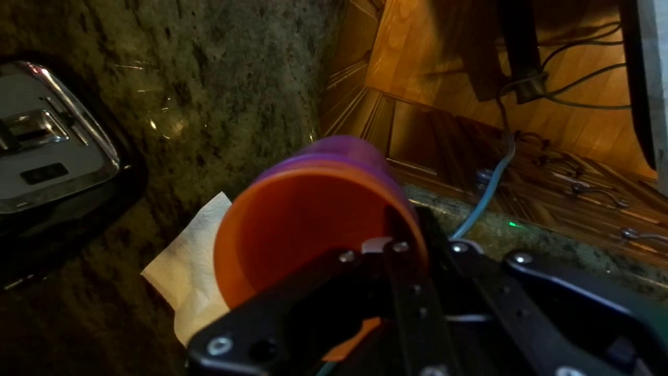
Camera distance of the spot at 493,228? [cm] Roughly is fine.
39 centimeters, roughly.
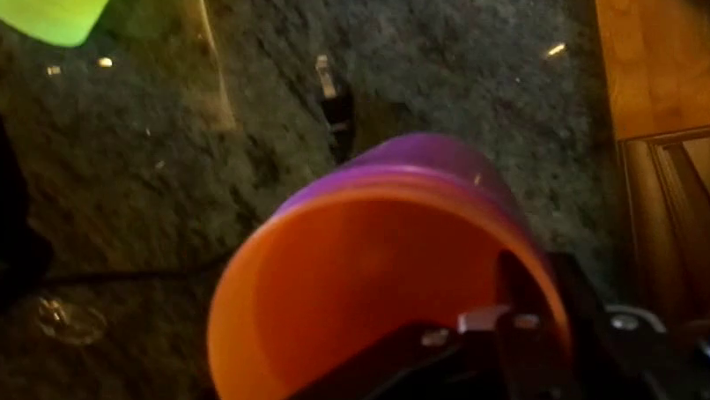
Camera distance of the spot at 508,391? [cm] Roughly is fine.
10 centimeters, roughly.
